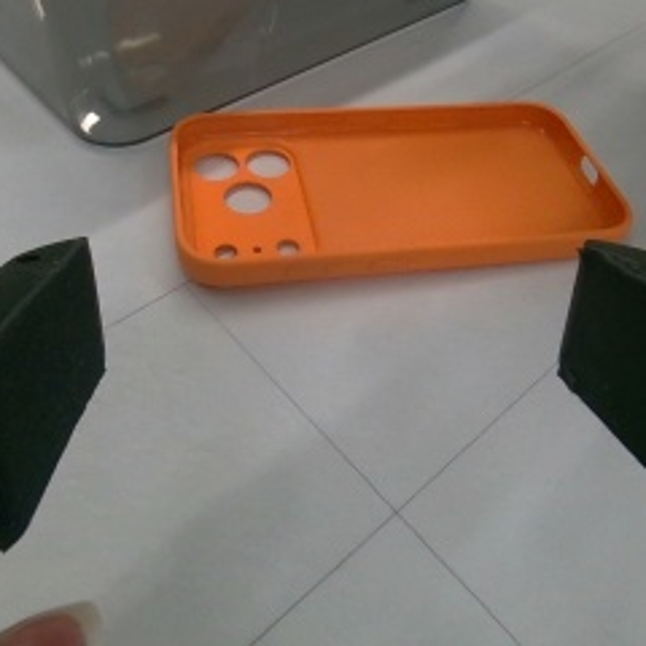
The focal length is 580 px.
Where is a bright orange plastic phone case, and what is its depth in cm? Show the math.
Pixel: (321, 195)
Endpoints: (177, 201), (612, 184)
Span in pixels = √((612 - 177)² + (201 - 184)²) = 435 px
Actual span ≈ 15.5 cm
Distance from the camera = focal length × actual span / span in pixels = 580 × 15.5 / 435 = 20.7 cm
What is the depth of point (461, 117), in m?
0.228
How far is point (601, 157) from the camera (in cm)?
23.0
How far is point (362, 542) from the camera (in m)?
0.137
